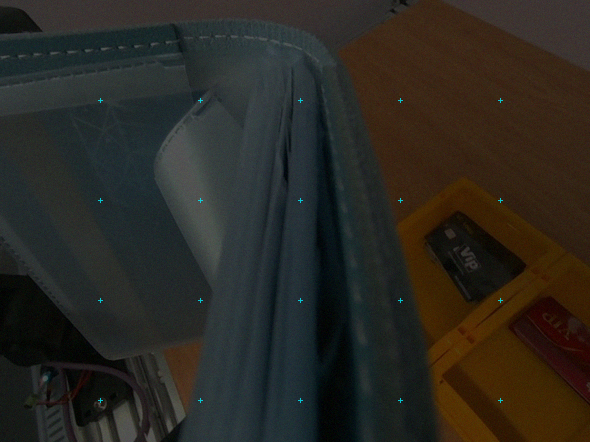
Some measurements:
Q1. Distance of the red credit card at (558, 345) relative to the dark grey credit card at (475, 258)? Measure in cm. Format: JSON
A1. {"answer_cm": 10.8}

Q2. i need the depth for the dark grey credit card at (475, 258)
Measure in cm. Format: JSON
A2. {"answer_cm": 38.3}

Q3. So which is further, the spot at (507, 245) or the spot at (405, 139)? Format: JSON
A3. {"answer": "spot at (405, 139)"}

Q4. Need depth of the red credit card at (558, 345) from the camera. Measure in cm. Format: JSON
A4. {"answer_cm": 34.5}

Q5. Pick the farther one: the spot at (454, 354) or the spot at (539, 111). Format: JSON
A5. {"answer": "spot at (539, 111)"}

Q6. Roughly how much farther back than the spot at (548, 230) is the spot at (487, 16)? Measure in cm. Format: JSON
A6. {"answer_cm": 18.7}

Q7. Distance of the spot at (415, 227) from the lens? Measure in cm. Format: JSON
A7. {"answer_cm": 38.7}

